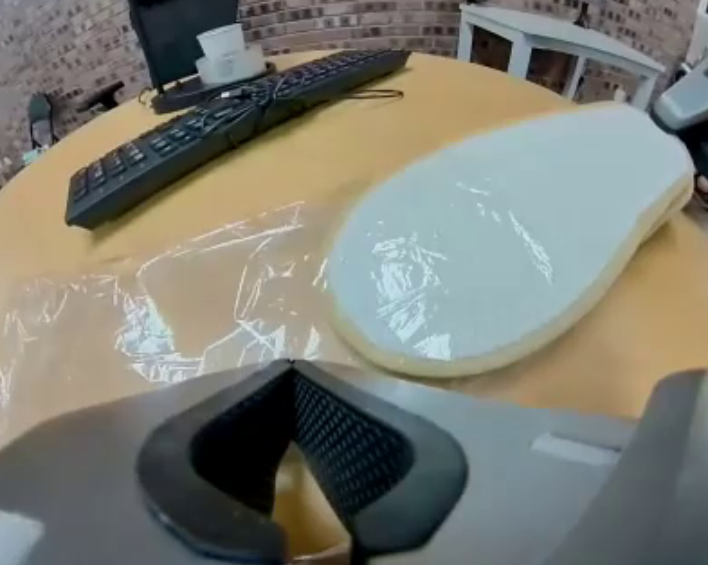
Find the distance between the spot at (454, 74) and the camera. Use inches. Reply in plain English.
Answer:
The camera is separated from the spot at (454, 74) by 12.6 in.
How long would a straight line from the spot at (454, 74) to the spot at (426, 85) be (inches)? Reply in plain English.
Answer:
The vector from the spot at (454, 74) to the spot at (426, 85) has a length of 3.0 in.
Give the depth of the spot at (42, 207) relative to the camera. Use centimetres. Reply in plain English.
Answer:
Seen from the camera, the spot at (42, 207) lies at a depth of 18.3 cm.
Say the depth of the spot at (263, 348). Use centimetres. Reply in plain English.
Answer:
Seen from the camera, the spot at (263, 348) lies at a depth of 12.2 cm.
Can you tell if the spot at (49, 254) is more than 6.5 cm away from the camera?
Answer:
Yes
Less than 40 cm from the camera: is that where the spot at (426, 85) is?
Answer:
Yes
